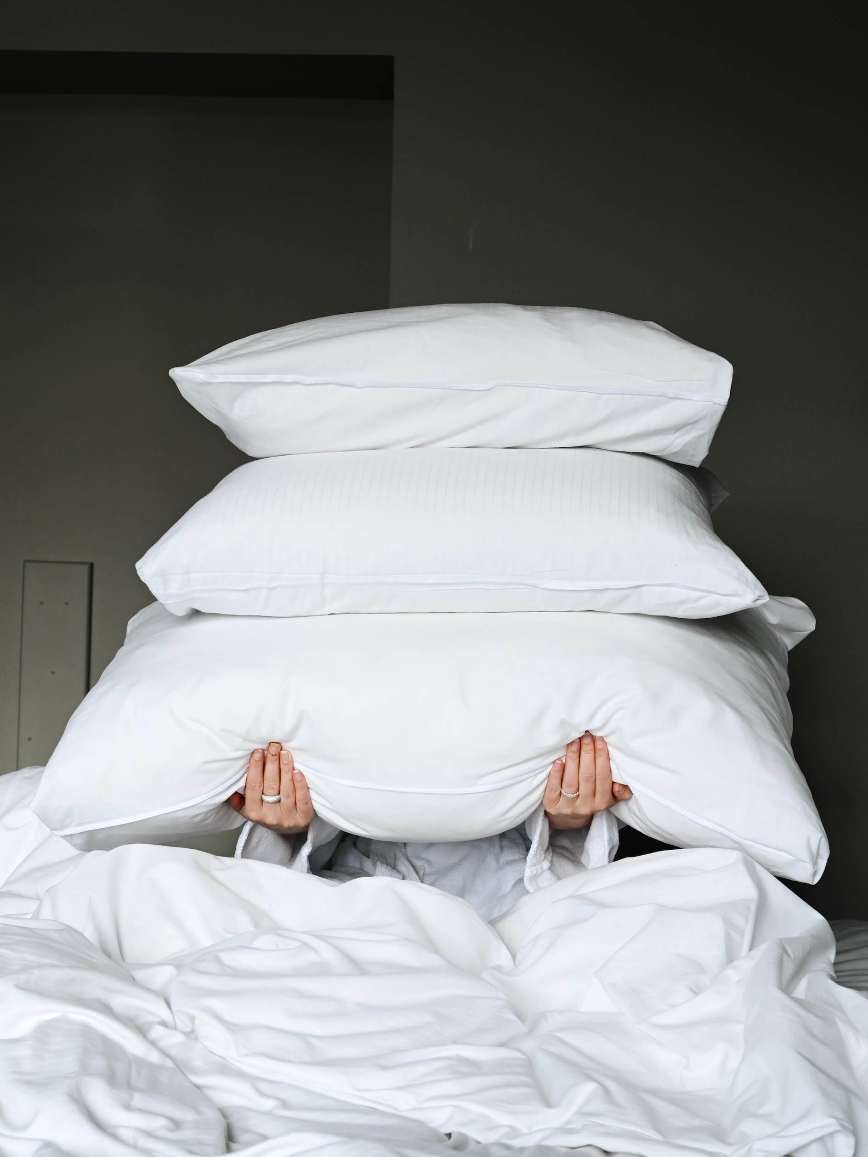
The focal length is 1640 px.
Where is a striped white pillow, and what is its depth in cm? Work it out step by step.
Position in the image: (453, 537)
Endpoints: (138, 565), (717, 537)
Apparent size = √((717 − 138)² + (565 − 537)²) = 580 px
Physical size ≈ 49.7 cm
Depth = focal length × physical size ÷ apparent size = 1640 × 49.7 ÷ 580 = 140.5 cm
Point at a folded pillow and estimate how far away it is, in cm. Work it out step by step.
Position in the image: (443, 727)
Endpoints: (67, 727), (791, 721)
Apparent size = √((791 − 67)² + (727 − 721)²) = 724 px
Physical size ≈ 61.0 cm
Depth = focal length × physical size ÷ apparent size = 1640 × 61.0 ÷ 724 = 138.2 cm
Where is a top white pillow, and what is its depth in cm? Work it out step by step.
Position in the image: (461, 383)
Endpoints: (174, 378), (729, 383)
Apparent size = √((729 − 174)² + (383 − 378)²) = 555 px
Physical size ≈ 49.1 cm
Depth = focal length × physical size ÷ apparent size = 1640 × 49.1 ÷ 555 = 145.1 cm
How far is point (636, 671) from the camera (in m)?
1.35
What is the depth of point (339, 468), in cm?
144.5
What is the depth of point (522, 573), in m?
1.38
